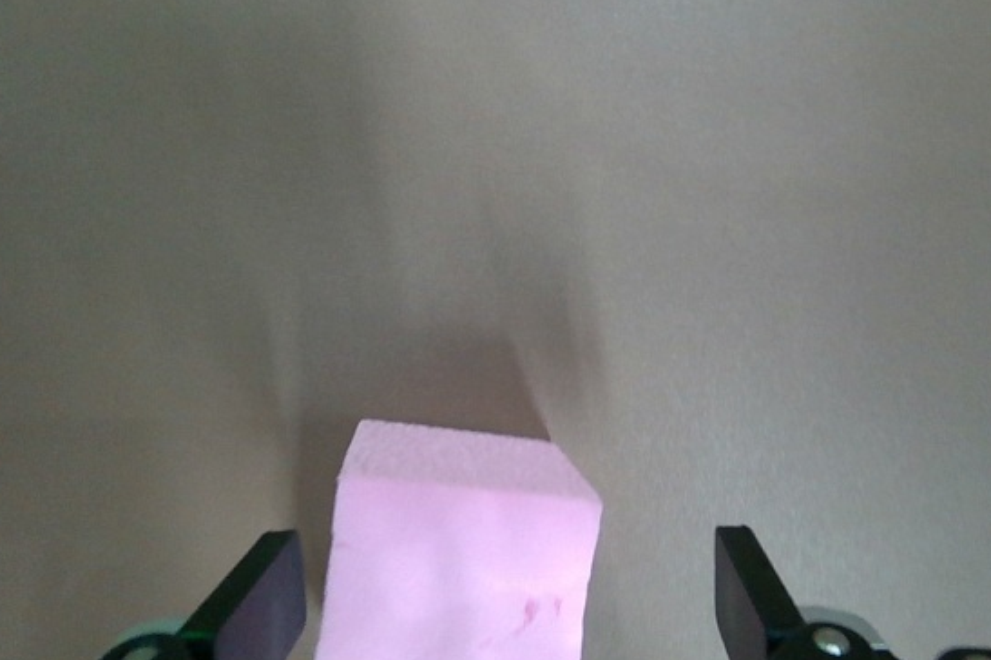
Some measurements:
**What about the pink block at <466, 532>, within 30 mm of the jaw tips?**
yes

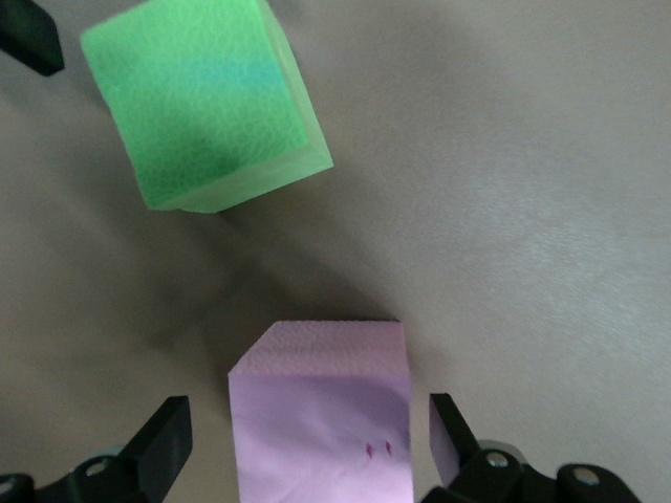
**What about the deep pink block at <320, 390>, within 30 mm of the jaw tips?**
no

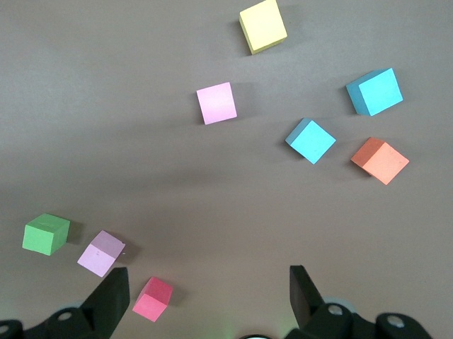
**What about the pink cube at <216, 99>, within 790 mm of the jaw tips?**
yes

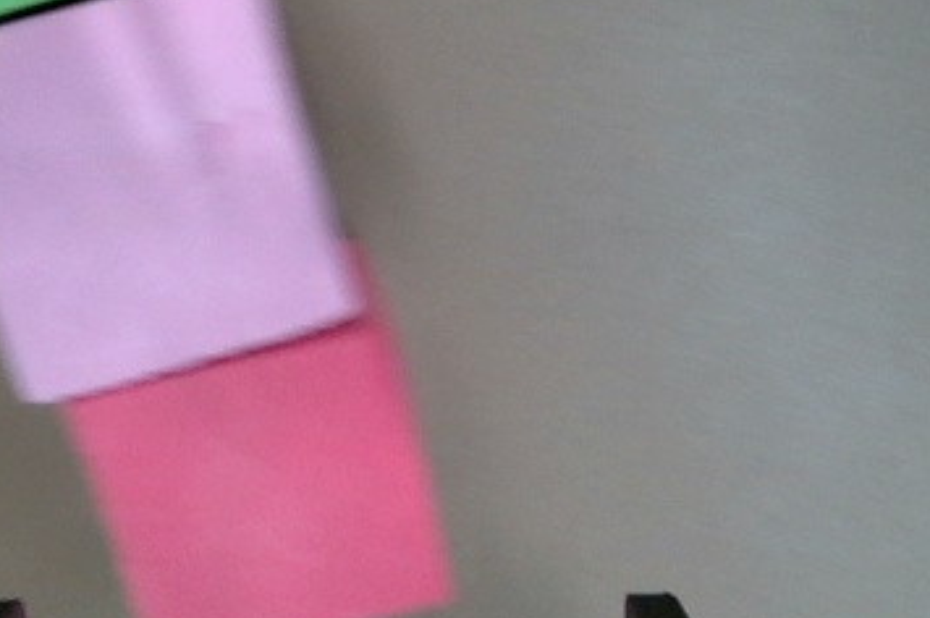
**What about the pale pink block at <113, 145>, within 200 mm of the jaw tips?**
yes

